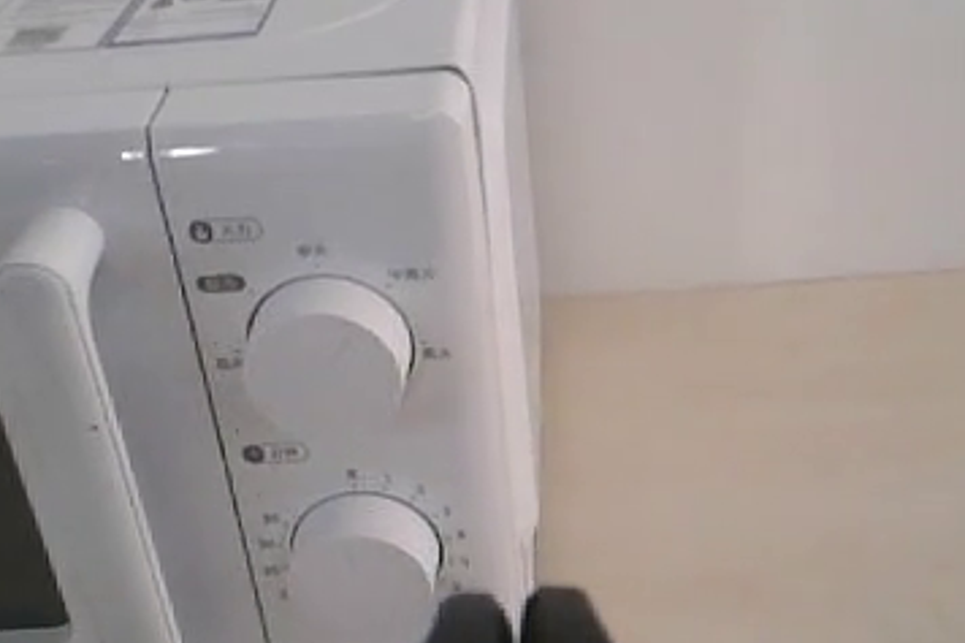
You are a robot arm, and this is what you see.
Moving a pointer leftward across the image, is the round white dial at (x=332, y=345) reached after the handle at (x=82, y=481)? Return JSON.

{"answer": "no"}

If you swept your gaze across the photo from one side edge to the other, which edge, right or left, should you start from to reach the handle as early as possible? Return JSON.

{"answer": "left"}

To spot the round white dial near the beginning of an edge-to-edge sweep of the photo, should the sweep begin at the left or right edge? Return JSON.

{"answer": "left"}

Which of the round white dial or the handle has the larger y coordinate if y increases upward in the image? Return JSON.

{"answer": "the round white dial"}

